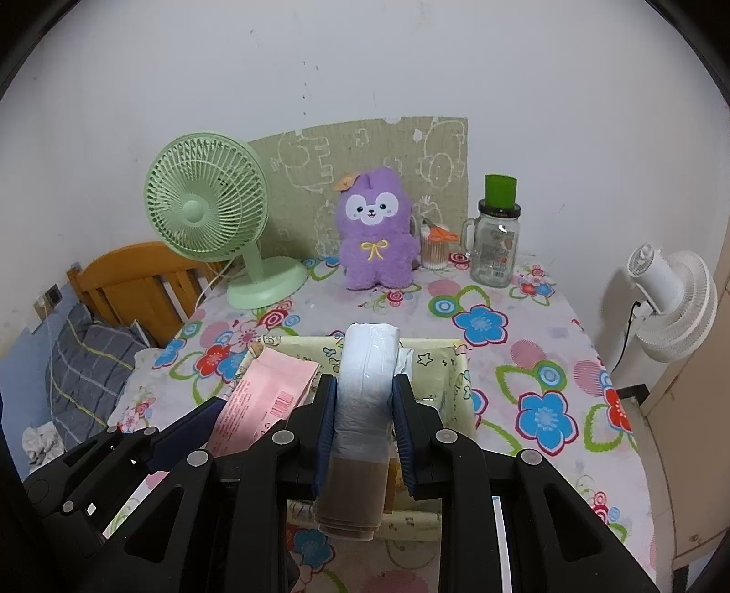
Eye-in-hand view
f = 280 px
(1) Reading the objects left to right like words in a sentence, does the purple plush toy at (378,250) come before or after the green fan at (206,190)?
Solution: After
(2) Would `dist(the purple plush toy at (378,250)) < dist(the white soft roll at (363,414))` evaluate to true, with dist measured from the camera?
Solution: No
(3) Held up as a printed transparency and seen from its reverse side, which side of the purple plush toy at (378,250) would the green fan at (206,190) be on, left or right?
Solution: Right
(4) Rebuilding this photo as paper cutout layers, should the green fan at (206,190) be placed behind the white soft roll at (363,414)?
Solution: Yes
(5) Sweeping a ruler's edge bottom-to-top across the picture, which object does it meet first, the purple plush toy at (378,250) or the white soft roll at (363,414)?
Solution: The white soft roll
